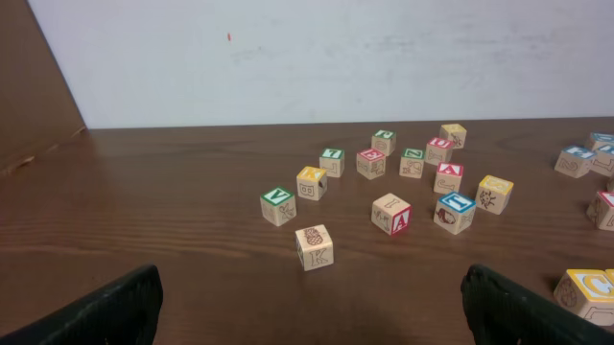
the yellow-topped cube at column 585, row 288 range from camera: 23.8 cm.
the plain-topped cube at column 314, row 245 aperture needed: 3.3 cm.
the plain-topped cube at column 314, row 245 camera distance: 29.4 cm.
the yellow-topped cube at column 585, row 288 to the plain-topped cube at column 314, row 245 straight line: 21.7 cm.
